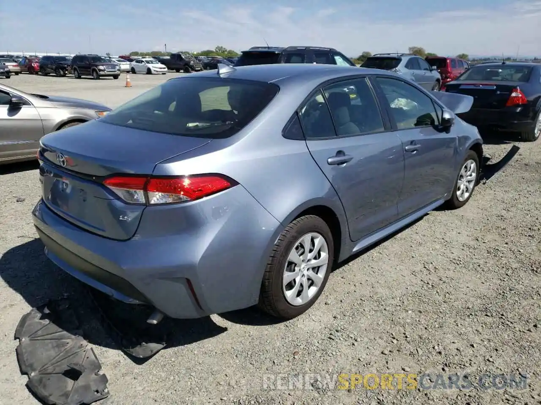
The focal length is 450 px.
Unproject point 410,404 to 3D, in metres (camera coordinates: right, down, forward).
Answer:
(0.73, 1.06, 2.35)

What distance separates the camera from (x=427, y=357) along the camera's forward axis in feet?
8.87

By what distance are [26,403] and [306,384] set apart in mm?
1465

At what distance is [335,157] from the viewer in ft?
10.1

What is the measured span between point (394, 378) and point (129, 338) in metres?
1.58

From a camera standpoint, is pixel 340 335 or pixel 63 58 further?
pixel 63 58

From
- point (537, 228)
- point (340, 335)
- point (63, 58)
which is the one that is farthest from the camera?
point (63, 58)

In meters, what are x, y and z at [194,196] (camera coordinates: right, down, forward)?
(-0.40, -0.03, 2.35)

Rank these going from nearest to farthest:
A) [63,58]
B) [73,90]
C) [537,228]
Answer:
[537,228] → [73,90] → [63,58]

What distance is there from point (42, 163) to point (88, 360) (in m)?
1.31

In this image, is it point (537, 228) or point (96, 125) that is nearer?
point (96, 125)

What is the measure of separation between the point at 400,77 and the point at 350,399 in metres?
2.87

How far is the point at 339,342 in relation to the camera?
2.85 meters

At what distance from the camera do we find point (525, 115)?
8250mm

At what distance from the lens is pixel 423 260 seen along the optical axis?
12.9 feet

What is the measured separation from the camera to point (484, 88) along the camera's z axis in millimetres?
8469

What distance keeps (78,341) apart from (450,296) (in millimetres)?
2607

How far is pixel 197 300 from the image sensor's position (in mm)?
2477

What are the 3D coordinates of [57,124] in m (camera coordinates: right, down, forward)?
(-3.11, -1.14, 6.54)

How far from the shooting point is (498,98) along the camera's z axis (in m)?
8.28

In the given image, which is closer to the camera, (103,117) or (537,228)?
(103,117)

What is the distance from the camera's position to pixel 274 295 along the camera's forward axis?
2.79m

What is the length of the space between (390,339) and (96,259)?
6.13ft
